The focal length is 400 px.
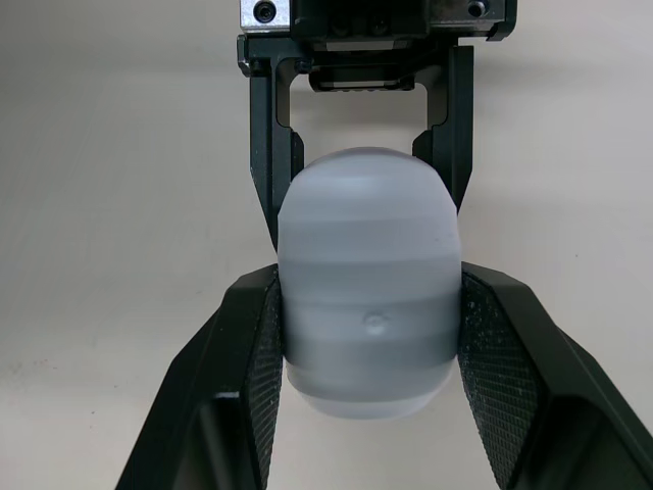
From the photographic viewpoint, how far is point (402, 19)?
0.327 feet

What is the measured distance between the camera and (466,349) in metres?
0.087

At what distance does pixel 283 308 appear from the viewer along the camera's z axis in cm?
8.8

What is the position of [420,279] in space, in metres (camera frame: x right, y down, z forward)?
(0.019, 0.007, 0.081)

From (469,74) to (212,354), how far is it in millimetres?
109

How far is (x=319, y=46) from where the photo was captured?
11.2cm

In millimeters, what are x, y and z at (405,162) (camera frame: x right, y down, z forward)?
(17, -19, 91)

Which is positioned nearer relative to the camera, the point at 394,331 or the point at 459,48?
the point at 394,331

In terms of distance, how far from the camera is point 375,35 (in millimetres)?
101

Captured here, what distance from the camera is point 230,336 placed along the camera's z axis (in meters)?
0.066

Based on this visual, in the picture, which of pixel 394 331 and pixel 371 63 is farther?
pixel 371 63

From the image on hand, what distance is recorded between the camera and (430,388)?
0.086 metres

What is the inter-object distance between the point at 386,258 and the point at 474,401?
1.42 inches

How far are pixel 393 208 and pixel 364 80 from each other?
83 mm

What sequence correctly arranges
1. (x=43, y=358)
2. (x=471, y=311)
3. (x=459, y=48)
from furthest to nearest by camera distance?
1. (x=43, y=358)
2. (x=459, y=48)
3. (x=471, y=311)

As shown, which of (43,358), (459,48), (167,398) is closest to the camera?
(167,398)

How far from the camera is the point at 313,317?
0.083 m

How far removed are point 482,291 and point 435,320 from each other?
0.012 metres

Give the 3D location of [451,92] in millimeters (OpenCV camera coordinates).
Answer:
(37, -46, 120)

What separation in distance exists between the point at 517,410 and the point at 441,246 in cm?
3.4

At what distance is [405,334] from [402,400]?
0.59 inches

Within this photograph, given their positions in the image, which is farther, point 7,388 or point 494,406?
point 7,388

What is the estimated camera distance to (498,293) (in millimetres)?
73
